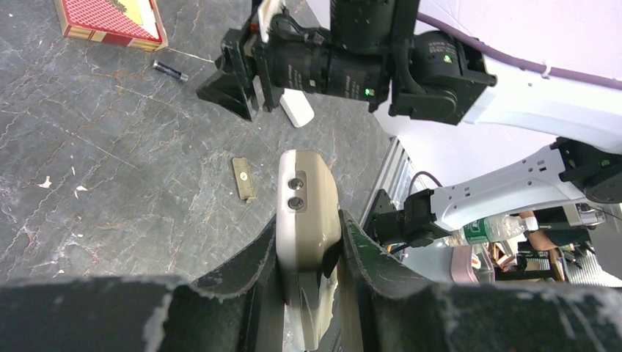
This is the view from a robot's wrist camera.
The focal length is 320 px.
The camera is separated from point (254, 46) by 27.4 centimeters.
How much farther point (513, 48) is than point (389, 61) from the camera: 34.3 centimeters.
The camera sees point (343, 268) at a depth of 10.3 centimeters.
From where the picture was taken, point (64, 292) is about 3.4 centimeters away.
